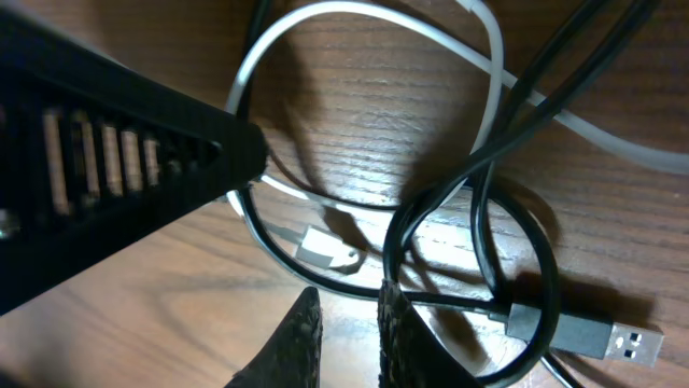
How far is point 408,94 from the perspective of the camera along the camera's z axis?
11.4 centimetres

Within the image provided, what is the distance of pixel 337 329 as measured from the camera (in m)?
0.158

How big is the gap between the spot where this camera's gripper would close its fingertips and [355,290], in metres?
0.043

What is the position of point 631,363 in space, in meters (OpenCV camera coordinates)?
(0.094, 0.055, 0.112)

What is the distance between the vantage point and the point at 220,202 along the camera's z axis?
0.532 feet

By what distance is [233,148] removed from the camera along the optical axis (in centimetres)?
10.4

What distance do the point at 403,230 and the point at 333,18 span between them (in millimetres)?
74

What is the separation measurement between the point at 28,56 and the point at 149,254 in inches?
6.08

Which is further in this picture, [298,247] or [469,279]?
[298,247]

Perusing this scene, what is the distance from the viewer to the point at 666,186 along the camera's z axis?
9.4 cm

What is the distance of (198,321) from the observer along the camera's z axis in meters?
0.198

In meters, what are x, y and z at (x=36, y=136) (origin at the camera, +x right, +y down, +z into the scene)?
(-0.063, -0.012, 0.071)

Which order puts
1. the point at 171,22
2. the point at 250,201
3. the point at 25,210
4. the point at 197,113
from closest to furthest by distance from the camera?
the point at 25,210 < the point at 197,113 < the point at 250,201 < the point at 171,22

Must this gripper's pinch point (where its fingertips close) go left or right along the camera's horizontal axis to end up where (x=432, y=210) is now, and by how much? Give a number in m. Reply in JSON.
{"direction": "right", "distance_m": 0.029}

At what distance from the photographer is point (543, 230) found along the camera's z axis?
0.110 metres

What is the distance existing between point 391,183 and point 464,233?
3.1 centimetres

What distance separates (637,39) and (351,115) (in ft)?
0.265

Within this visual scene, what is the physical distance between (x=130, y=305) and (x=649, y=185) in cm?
26.4

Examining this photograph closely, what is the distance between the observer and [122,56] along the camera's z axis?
0.519 feet

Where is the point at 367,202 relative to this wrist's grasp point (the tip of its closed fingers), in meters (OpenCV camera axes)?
(0.010, -0.031, 0.037)

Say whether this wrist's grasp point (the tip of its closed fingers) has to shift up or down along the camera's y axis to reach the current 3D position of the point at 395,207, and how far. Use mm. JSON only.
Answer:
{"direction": "up", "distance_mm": 29}

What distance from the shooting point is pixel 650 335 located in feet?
0.347

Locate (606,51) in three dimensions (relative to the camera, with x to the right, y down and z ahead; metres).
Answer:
(0.068, -0.036, 0.089)

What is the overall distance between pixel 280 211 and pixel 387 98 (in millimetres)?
66

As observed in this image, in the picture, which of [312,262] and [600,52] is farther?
[312,262]

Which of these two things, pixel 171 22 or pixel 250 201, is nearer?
pixel 250 201

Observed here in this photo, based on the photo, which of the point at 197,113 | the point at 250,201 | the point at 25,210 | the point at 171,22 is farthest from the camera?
the point at 171,22
